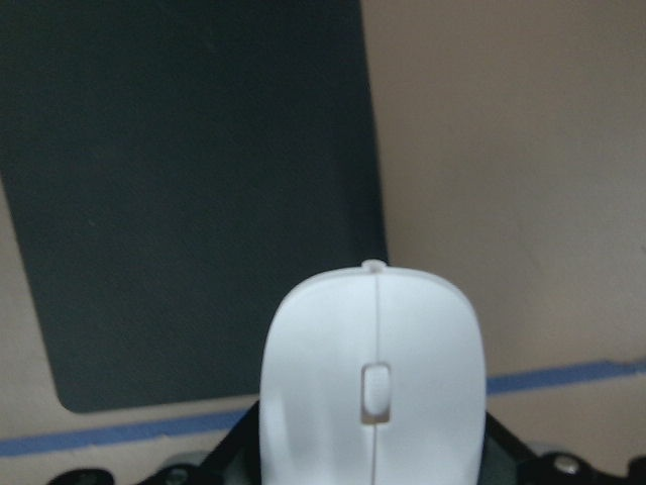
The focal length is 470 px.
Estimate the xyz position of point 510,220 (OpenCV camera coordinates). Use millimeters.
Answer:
(81, -8, 209)

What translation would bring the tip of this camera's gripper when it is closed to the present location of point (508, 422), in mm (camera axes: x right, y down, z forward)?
(77, 30, 69)

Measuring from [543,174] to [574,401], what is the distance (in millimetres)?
113

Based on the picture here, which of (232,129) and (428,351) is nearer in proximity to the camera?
(428,351)

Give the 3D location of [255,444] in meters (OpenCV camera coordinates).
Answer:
(-0.021, 0.057, 0.131)

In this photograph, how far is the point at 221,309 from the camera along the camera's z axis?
8.39 inches

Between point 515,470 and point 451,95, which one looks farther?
point 451,95

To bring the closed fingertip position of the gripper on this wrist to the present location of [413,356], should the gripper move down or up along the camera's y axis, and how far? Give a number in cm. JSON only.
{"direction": "up", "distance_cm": 2.9}

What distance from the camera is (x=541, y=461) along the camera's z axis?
10.6 centimetres

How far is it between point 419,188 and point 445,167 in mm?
14

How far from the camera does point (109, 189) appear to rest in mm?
201

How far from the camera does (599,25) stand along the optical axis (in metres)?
0.192

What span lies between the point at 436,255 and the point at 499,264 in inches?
1.15

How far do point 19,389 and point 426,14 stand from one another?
251 mm

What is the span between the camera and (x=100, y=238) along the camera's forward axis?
20.6cm

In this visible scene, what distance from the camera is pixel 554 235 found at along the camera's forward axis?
0.210m

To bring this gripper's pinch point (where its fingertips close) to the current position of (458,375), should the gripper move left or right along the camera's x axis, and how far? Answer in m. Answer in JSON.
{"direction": "right", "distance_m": 0.024}

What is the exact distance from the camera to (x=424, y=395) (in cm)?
12.6

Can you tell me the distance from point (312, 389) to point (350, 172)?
104mm

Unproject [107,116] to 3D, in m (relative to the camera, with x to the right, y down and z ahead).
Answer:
(-0.093, -0.051, 0.194)

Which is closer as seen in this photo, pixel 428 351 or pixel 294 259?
pixel 428 351

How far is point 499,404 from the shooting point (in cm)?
22.6

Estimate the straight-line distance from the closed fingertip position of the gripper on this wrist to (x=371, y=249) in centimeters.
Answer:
7.5

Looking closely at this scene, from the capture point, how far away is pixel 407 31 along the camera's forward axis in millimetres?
192

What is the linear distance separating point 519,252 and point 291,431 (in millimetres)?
136
